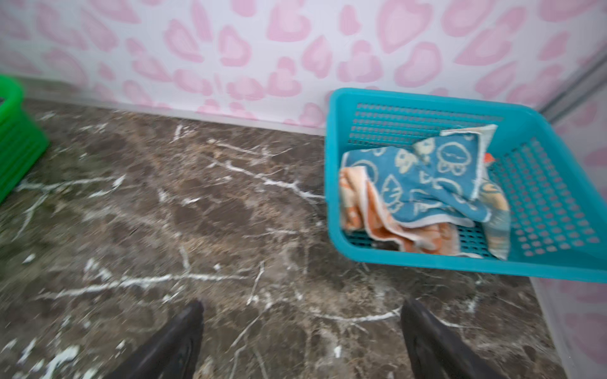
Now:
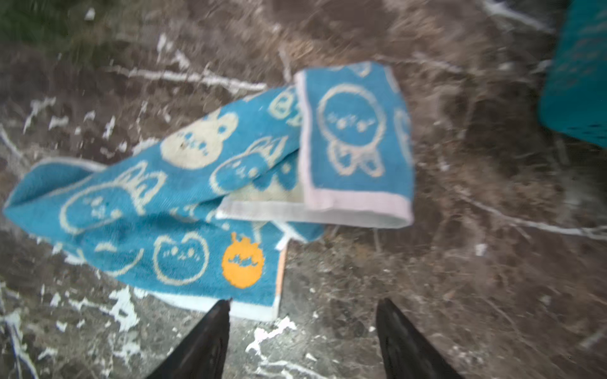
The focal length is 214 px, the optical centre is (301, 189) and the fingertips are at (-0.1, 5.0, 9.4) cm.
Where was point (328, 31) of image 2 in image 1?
[212, 228]
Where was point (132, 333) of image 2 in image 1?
out of view
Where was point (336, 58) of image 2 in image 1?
[219, 244]
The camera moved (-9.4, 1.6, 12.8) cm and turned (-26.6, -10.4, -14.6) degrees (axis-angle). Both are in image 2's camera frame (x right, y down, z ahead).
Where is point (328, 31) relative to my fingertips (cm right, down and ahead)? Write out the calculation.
Same point in image 1: (212, 228)
Lens distortion: small, but non-square pixels can throw off triangulation
Estimated depth ≈ 21.0 cm
Right of the camera ≈ 2.7 cm
Down from the camera ≈ -14.6 cm
From the fingertips = (right, down, depth) - fingertips = (2.7, -14.6, 21.0) - (-0.1, 5.0, 9.4) = (2.8, -19.6, 11.6) cm
Would closing now pinch that exact spot? no
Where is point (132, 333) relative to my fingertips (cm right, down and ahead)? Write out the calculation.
Same point in image 1: out of view, so can't triangulate
Estimated depth ≈ 20.3 cm
Right of the camera ≈ -16.2 cm
Down from the camera ≈ 12.9 cm
From the fingertips = (right, down, depth) - fingertips = (-16.2, 12.9, 20.3) - (-0.1, 5.0, 9.4) = (-16.1, 7.9, 10.9) cm
Would closing now pinch that exact spot? no
